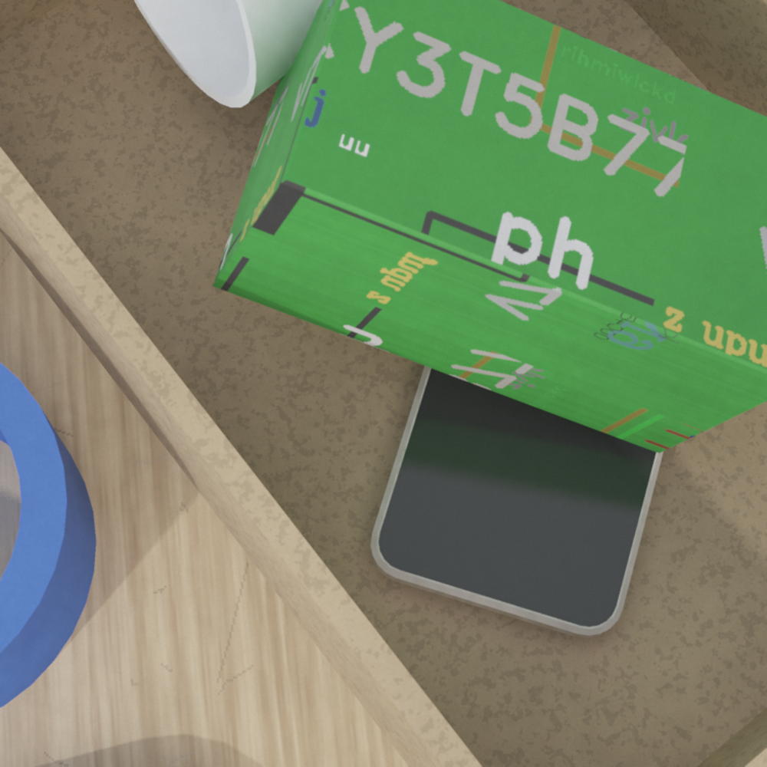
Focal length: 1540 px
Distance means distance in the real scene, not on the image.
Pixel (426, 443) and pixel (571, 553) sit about 49 mm from each other.
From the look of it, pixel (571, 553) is 409 mm from the camera.
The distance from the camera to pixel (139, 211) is 444 mm.
